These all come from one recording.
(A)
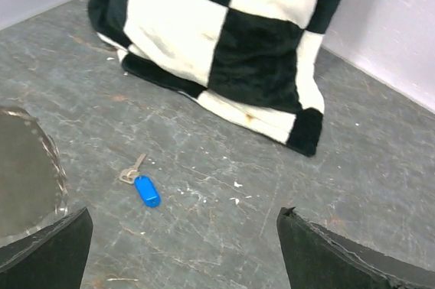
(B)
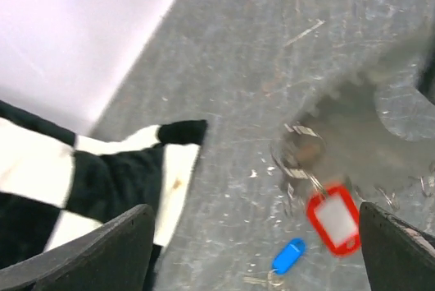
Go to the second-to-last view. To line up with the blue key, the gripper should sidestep left.
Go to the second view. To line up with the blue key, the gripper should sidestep right.
